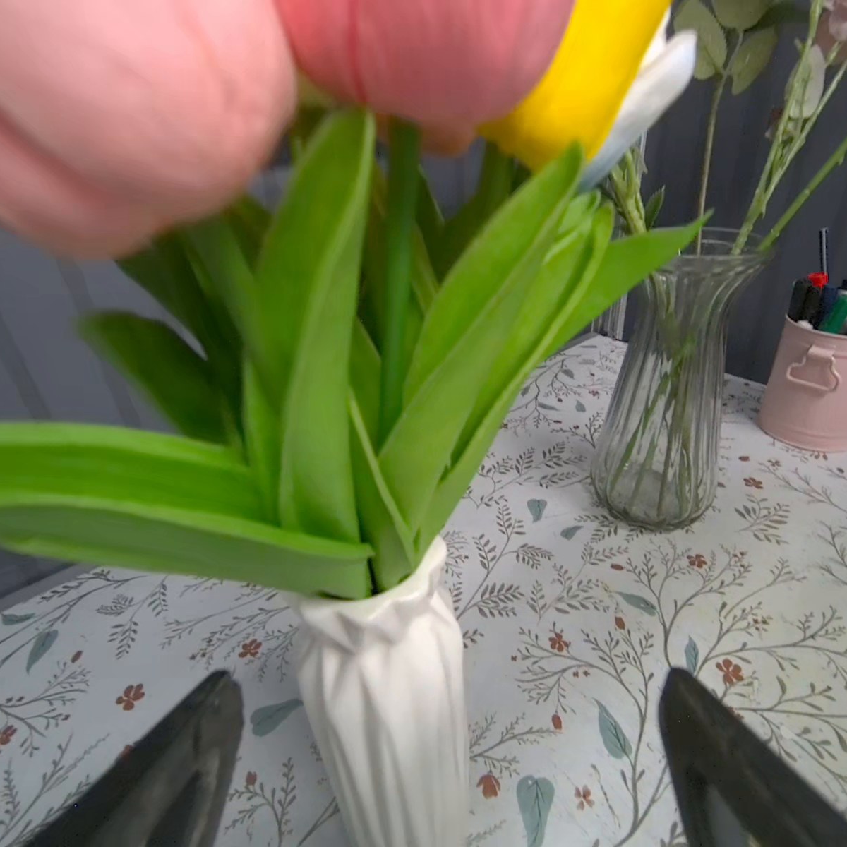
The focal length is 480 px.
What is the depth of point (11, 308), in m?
0.348
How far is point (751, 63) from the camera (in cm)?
34.3
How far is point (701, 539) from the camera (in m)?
0.390
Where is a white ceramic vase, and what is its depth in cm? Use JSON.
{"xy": [382, 648], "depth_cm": 14.4}
